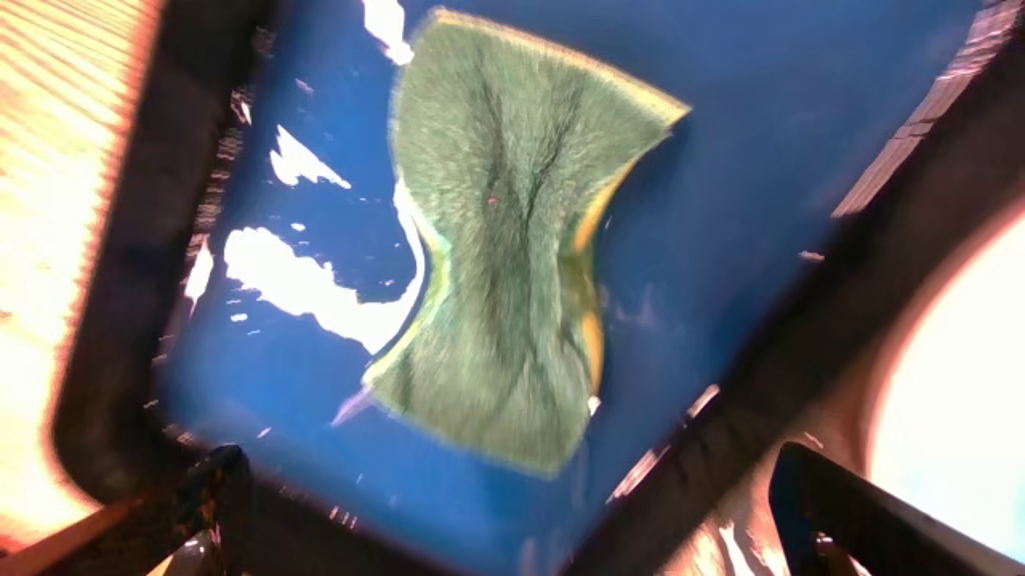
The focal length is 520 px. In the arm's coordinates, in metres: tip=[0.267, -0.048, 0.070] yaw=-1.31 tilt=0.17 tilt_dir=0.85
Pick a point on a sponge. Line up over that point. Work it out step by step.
Sponge: pixel (529, 125)
Where the gripper would land: (528, 353)
Error right in the image ≈ 0.000 m
Error up in the image ≈ 0.061 m
Image right, in the arm's axes = (cos(yaw), sin(yaw)) = (cos(-1.31), sin(-1.31)) = (0.258, -0.966)
Image up, in the arm's axes = (-sin(yaw), cos(yaw)) = (0.966, 0.258)
Move = error right · image right + error up · image up = 0.000 · (0.258, -0.966) + 0.061 · (0.966, 0.258) = (0.059, 0.016) m
New position = tip + move = (0.267, -0.048) + (0.059, 0.016) = (0.326, -0.032) m
Distance to move = √(0.059² + 0.016²) = 0.061 m
Lined up to begin with (within 0.02 m)? 0.061 ≥ 0.02, so no
